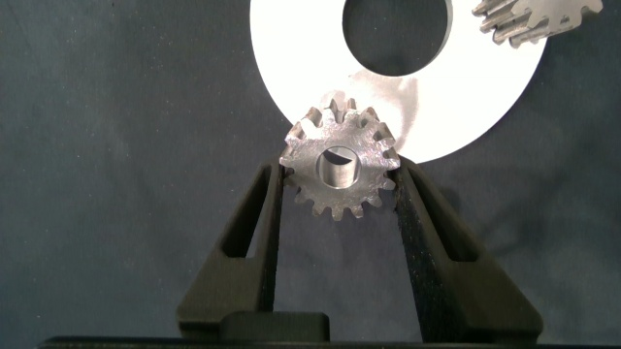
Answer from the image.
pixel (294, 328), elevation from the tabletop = 11.3 cm
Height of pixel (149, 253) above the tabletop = 0.0 cm
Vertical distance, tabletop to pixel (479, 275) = 9.8 cm
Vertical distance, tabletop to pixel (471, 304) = 10.4 cm
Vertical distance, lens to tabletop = 16.5 cm
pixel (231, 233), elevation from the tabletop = 8.8 cm
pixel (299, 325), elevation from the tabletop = 11.2 cm
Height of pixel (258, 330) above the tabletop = 11.3 cm
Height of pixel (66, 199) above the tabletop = 0.0 cm
